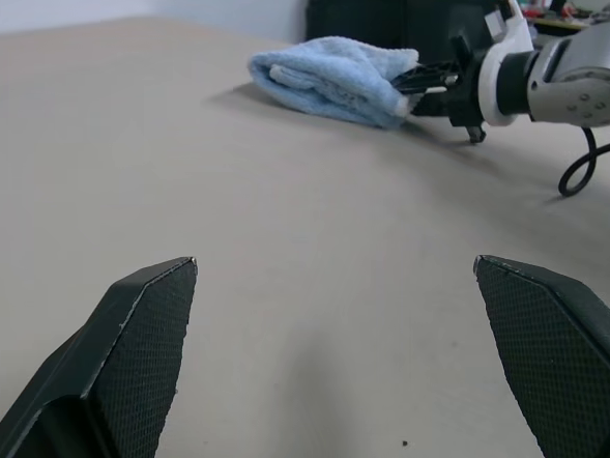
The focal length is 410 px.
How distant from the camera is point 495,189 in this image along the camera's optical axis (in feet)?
0.983

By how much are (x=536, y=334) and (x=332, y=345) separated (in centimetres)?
9.8

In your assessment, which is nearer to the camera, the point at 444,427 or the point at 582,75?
the point at 444,427

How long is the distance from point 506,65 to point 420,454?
0.292m

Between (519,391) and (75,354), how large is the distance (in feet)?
0.270

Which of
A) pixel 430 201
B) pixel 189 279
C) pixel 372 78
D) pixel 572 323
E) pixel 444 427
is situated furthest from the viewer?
pixel 372 78

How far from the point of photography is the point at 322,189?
27.4cm

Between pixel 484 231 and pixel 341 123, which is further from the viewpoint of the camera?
pixel 341 123

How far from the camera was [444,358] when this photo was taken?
16.4cm

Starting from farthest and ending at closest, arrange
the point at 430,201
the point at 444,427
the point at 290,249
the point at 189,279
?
the point at 430,201
the point at 290,249
the point at 444,427
the point at 189,279

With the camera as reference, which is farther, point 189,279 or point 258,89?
point 258,89

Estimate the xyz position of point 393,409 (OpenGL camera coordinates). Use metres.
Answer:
(0.031, -0.064, -0.143)

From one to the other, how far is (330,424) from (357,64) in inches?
13.24

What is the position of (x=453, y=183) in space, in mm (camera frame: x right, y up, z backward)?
(110, 33, -302)

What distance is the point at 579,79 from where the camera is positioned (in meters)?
0.269

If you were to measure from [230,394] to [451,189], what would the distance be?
0.721 feet

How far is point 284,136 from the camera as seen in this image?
351 mm

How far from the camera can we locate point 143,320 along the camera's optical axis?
0.072m

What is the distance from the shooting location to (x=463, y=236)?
9.50 inches

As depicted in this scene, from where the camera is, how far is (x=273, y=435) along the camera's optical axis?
130 millimetres

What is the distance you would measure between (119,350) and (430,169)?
0.293 metres

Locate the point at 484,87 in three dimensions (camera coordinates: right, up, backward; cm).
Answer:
(14.0, 11.0, -31.7)

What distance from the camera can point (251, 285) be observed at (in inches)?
7.41
